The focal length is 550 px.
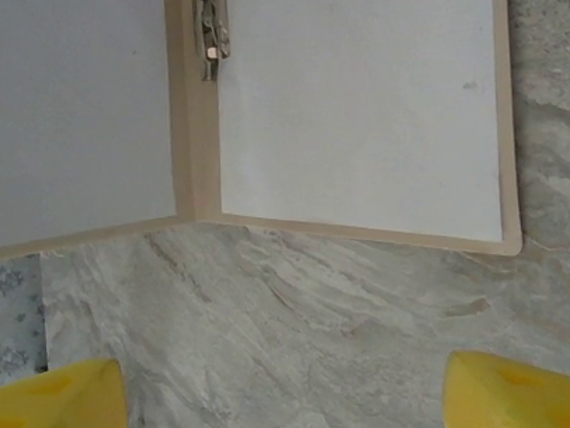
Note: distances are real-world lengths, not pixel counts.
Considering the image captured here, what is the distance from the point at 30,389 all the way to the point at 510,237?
21.0cm

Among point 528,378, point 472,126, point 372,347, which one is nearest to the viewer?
point 528,378

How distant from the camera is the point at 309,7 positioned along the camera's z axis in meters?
0.312

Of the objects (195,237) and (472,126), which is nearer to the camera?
(472,126)

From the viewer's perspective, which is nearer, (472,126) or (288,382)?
(472,126)

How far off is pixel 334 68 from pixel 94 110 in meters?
0.157

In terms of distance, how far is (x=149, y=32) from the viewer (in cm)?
37.3

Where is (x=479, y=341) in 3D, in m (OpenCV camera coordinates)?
(0.090, 0.059, 0.259)

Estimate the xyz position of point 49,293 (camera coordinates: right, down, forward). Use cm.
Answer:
(-31.1, 10.5, 72.8)

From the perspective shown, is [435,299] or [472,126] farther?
[435,299]

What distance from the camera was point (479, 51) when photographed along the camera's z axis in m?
0.239

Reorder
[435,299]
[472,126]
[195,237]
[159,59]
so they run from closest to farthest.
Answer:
[472,126] < [435,299] < [159,59] < [195,237]

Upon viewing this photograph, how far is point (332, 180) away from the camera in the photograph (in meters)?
0.316

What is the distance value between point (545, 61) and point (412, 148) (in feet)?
0.242

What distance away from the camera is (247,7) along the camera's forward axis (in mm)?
353

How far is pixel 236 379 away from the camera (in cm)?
41.5

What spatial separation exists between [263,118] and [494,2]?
0.541ft

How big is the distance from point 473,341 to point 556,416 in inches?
7.86

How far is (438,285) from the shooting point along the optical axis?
10.72 inches

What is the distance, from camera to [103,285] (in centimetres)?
58.9

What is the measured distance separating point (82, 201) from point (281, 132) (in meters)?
0.135

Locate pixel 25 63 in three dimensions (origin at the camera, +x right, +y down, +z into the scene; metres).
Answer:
(-0.149, -0.087, 0.307)

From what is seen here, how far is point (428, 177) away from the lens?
267 mm
